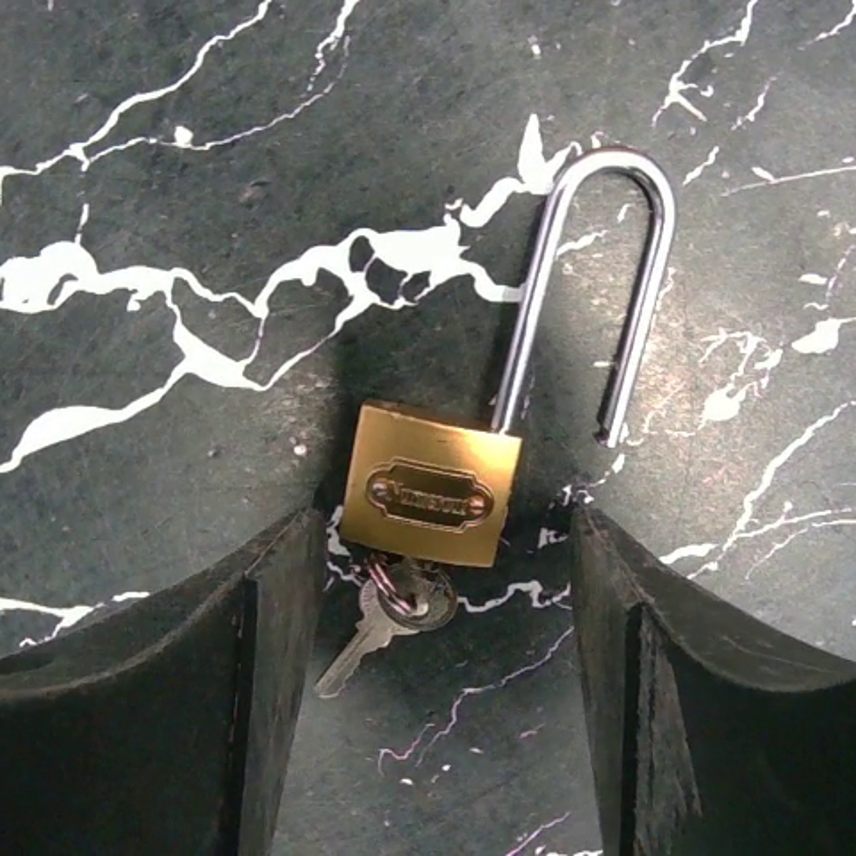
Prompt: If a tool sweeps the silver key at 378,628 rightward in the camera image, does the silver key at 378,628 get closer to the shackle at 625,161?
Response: yes

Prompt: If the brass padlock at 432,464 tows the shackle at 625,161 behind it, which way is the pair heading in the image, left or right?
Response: left

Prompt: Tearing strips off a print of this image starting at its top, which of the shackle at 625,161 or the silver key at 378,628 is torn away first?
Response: the shackle

